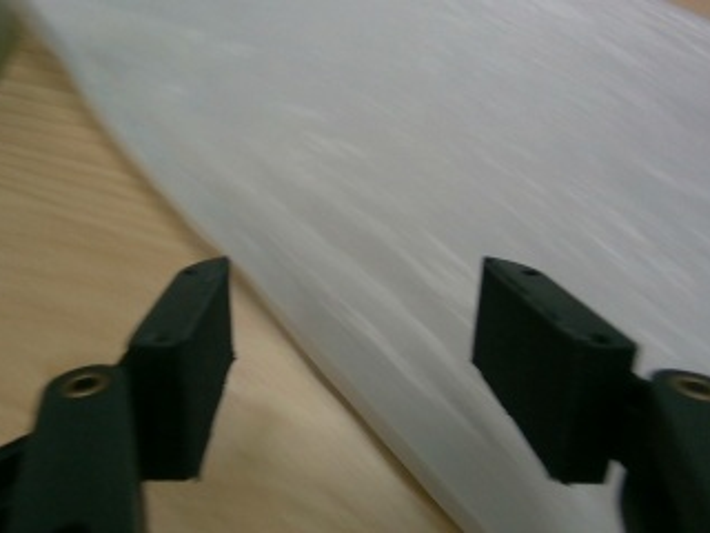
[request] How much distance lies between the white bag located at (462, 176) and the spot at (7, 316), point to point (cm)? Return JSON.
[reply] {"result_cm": 15.1}
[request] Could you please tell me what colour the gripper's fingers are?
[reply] Black
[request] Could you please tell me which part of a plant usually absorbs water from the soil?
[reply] The roots usually absorb water from the soil.
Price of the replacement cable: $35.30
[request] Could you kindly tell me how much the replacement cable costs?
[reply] The replacement cable costs $35.30.
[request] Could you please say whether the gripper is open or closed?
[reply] Open
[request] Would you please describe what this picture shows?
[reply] A dark two-fingered gripper is held above a thin, slightly wrinkled white sheet-like material lying on a light wood-grain surface.
